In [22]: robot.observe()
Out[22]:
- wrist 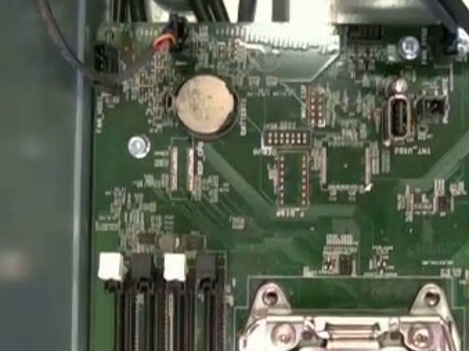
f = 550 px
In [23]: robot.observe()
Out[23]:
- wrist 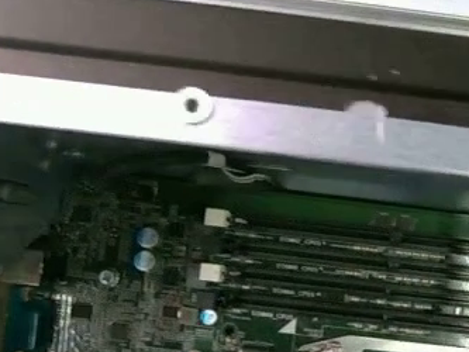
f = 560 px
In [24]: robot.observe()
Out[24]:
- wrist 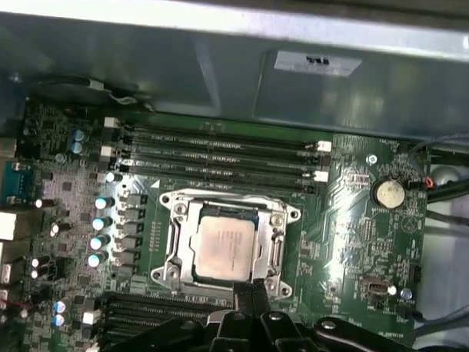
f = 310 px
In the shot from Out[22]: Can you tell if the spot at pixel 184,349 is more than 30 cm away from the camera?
nope
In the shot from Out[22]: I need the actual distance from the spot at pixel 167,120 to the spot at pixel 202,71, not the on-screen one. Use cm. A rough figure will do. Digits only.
2
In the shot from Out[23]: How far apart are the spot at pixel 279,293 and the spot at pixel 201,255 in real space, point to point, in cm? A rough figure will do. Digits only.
3
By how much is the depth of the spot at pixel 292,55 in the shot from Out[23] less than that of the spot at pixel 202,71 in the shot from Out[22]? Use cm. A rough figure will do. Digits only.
12
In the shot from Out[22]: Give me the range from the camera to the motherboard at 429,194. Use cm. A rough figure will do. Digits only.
18
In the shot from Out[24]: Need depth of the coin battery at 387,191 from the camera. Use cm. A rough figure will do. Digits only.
22
